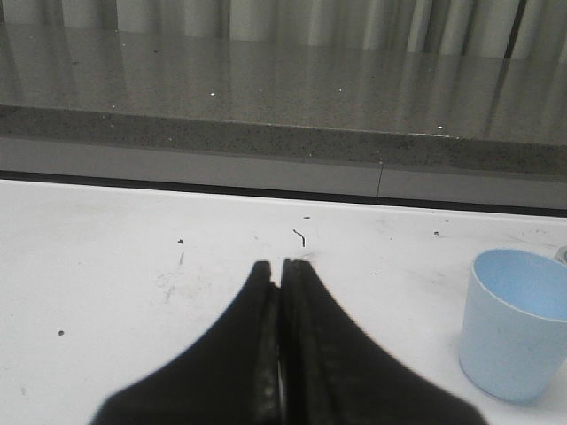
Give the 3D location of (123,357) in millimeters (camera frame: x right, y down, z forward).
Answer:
(-115, 117, 312)

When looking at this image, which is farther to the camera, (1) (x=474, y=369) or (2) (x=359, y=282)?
(2) (x=359, y=282)

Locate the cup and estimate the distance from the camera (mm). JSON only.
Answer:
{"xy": [516, 323], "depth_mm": 267}

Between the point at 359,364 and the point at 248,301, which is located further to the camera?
the point at 248,301

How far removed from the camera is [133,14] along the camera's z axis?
3.550 feet

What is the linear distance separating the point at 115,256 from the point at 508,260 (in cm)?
33.9

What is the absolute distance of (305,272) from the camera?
111 mm

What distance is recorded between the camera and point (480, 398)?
300 mm

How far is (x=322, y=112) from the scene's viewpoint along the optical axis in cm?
56.3

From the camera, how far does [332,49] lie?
1043mm

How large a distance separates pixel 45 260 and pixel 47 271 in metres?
0.017

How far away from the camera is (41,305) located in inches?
13.91

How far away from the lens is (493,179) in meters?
0.528

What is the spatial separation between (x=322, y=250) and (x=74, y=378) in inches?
9.66

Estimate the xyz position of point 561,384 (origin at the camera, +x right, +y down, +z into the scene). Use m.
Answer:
(0.199, 0.138, 0.314)

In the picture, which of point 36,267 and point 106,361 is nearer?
point 106,361

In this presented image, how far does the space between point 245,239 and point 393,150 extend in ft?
0.668

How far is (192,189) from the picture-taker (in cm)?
55.7
